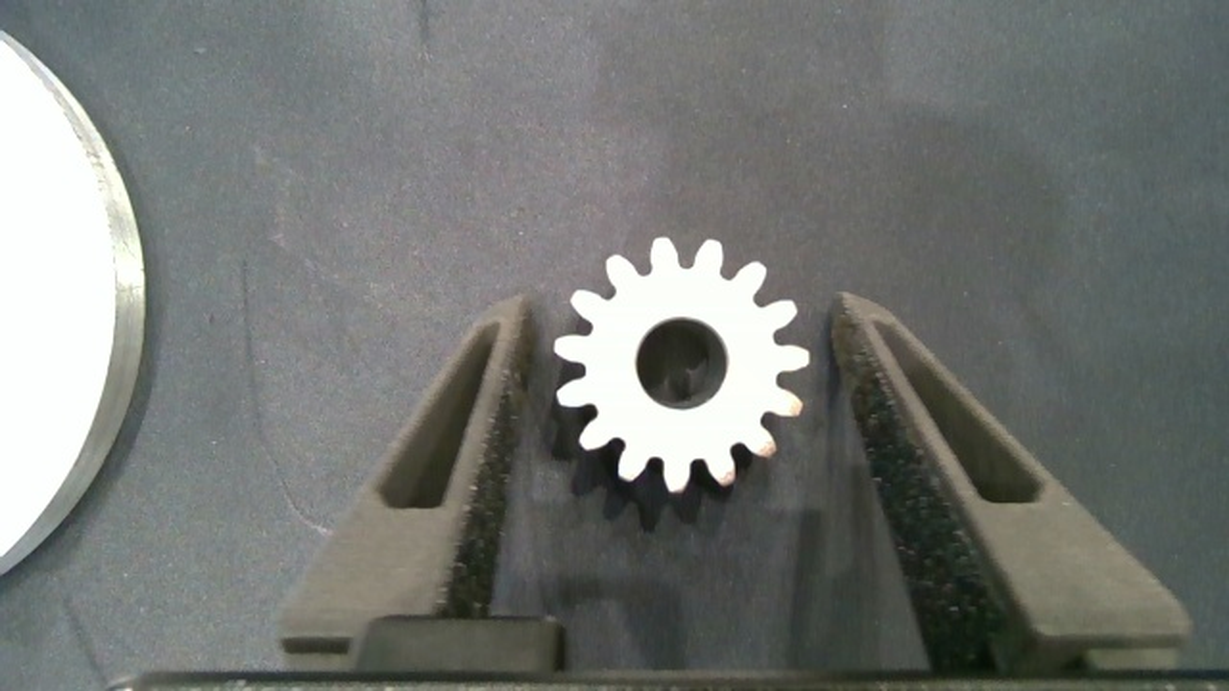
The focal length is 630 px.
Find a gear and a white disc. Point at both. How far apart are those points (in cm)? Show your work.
Gear: pixel (680, 356), depth ≈ 12.7 cm
White disc: pixel (73, 271), depth ≈ 12.4 cm
Offset across the image ≈ 12.3 cm
Depth offset = 12.7 - 12.4 = 0.3 cm
Total distance = sqrt(offset across the image^2 + depth offset^2) = sqrt(12.3^2 + 0.3^2) = 12.3 cm
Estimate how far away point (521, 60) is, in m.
0.13
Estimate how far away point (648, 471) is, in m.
0.13
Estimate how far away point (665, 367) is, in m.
0.13
